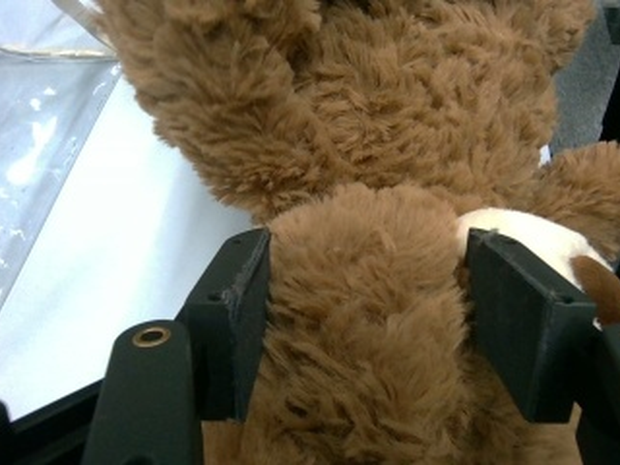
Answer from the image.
Need the farther of pixel (243,258) and pixel (51,99) from the camera.
=> pixel (51,99)
Need the farther of pixel (126,231) and pixel (252,293) from the camera.
=> pixel (126,231)
Need the farther of pixel (86,90) and pixel (51,210) from the camera.
=> pixel (86,90)
What distance is pixel (35,119) from the camera at? Round it.
=> roughly 0.30 m
